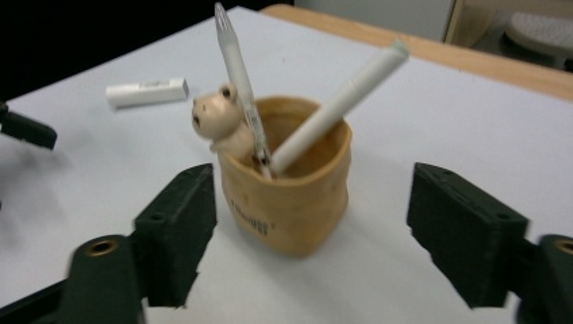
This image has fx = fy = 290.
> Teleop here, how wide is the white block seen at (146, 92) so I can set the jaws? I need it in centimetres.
2.6
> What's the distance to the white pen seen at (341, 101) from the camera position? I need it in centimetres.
14.9
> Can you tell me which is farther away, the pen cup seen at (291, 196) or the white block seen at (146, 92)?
white block
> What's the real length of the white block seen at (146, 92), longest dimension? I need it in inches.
3.5
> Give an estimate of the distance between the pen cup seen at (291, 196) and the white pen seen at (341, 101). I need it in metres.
0.054
